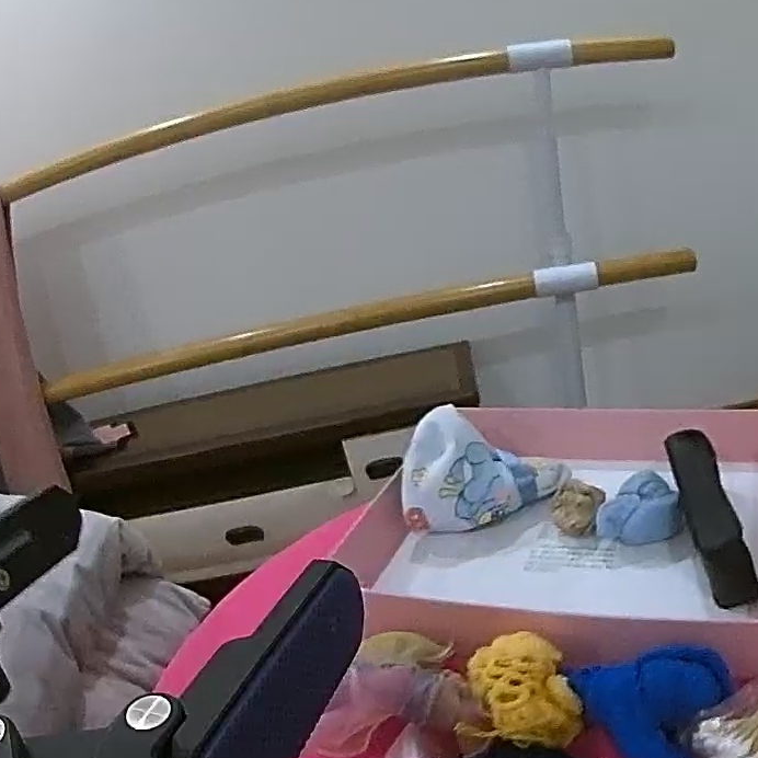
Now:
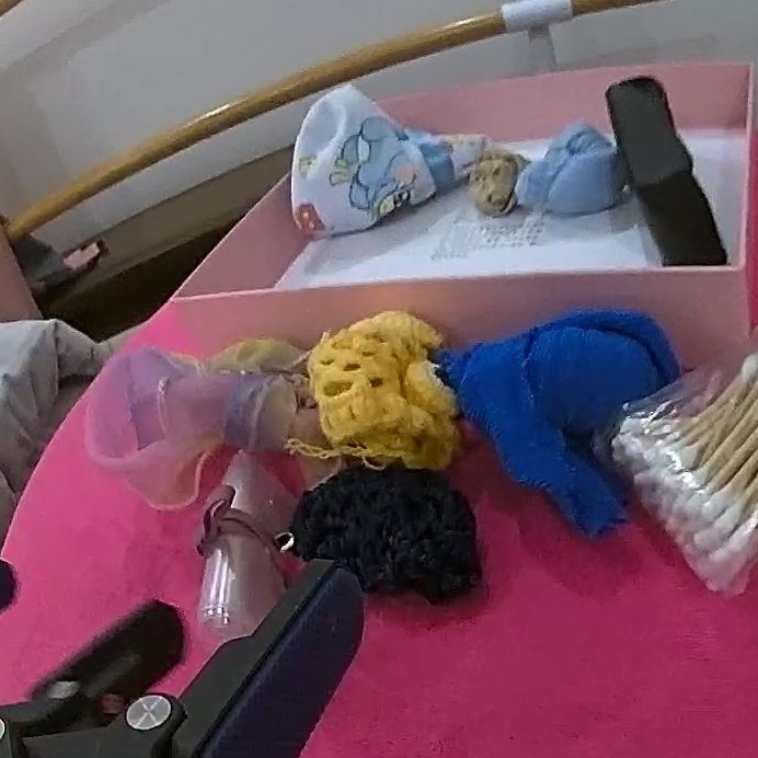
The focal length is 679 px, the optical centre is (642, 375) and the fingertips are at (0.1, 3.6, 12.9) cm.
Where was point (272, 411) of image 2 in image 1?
[442, 701]
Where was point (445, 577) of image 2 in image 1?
out of view
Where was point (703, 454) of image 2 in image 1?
[755, 745]
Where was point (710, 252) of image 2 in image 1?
[750, 591]
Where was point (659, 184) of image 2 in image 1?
[718, 548]
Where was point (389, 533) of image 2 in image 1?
out of view
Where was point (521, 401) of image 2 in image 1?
[636, 712]
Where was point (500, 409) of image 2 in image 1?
[620, 716]
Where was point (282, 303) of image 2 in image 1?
[426, 608]
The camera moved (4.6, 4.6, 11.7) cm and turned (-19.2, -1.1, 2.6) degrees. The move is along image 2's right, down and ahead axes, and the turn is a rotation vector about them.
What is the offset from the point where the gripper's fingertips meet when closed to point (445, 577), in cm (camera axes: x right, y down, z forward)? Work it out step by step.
Same point in image 1: out of view, so can't triangulate
Estimated depth: about 20.0 cm
Right of the camera: about -6.2 cm
Down from the camera: about 6.4 cm
Offset = (right, down, depth) - fingertips = (-6.2, 6.4, 20.0) - (0.1, 3.6, 12.9) = (-6.3, 2.8, 7.1) cm
Is that point where the fingertips would close? no
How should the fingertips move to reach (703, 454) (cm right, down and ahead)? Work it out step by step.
Same point in image 1: (755, 745)
Lens distortion: too large to triangulate
Estimated depth: about 20.8 cm
Right of the camera = (x - centre x) * depth / focal length = (703 - 642) * 20.8 / 679 = 1.9 cm
Down from the camera = (y - centre y) * depth / focal length = (454 - 375) * 20.8 / 679 = 2.4 cm
Offset = (right, down, depth) - fingertips = (1.9, 2.4, 20.8) - (0.1, 3.6, 12.9) = (1.8, -1.2, 7.9) cm
Is that point where the fingertips would close? no
